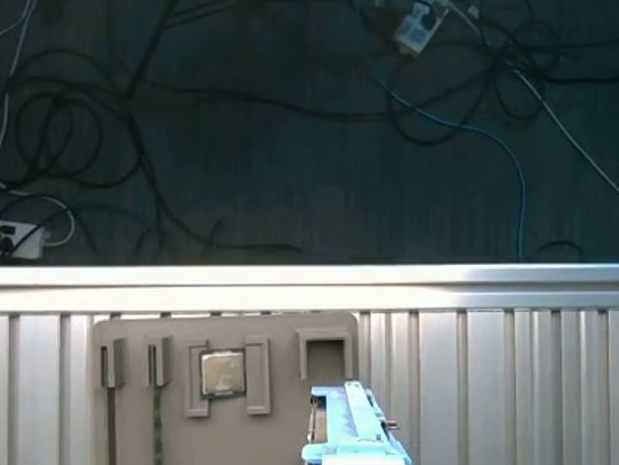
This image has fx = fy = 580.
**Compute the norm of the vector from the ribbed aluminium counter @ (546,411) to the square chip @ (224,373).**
approx. 26.1 cm

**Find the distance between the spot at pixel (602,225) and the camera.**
approx. 130.9 cm

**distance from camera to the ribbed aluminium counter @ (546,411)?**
approx. 45.7 cm

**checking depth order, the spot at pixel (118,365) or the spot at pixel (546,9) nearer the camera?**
the spot at pixel (118,365)

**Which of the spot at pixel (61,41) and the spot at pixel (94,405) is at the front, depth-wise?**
the spot at pixel (94,405)

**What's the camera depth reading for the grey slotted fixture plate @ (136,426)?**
approx. 44.1 cm

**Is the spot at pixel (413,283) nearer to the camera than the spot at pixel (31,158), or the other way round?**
the spot at pixel (413,283)

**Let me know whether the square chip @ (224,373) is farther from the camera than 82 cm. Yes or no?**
no

